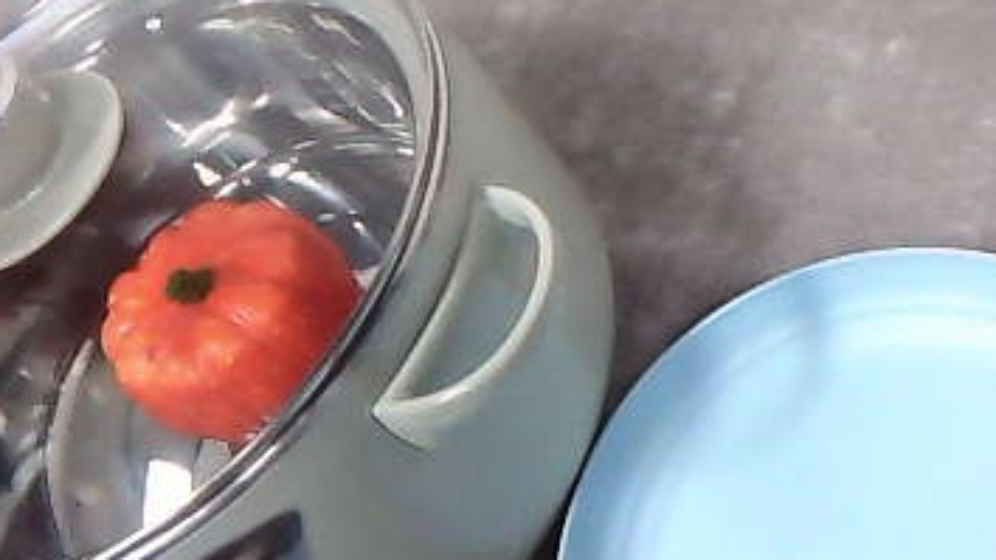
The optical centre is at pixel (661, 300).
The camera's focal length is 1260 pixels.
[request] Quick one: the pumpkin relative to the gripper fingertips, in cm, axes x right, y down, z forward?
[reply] (-13.1, -2.5, 25.6)
